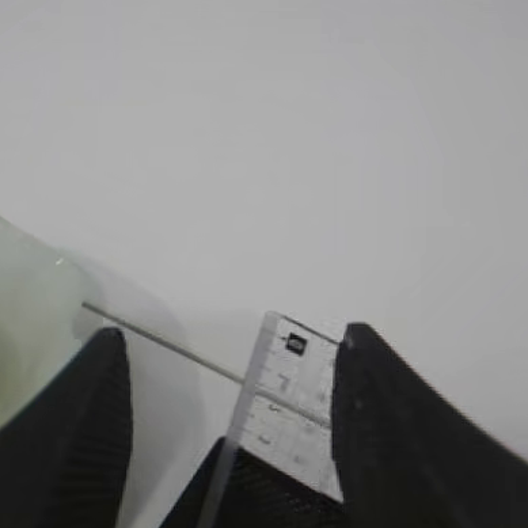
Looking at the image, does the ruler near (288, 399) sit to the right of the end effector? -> yes
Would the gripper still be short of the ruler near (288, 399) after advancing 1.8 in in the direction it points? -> no
